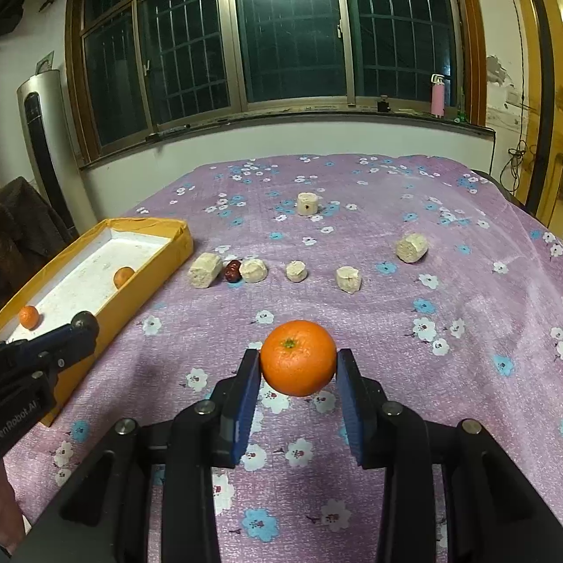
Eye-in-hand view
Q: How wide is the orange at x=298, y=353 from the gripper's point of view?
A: It's about 3.0 cm across.
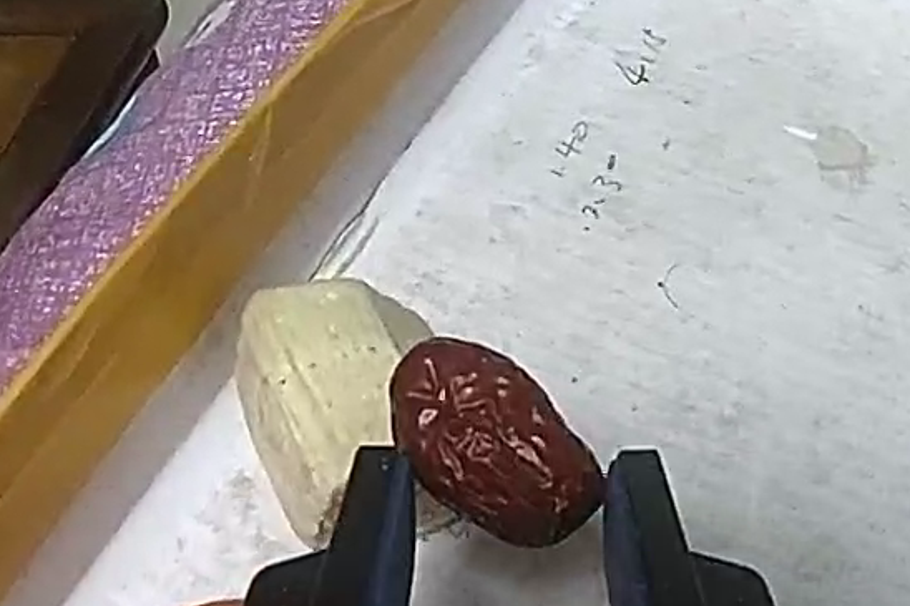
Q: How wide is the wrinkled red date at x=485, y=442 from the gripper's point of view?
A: It's about 1.8 cm across.
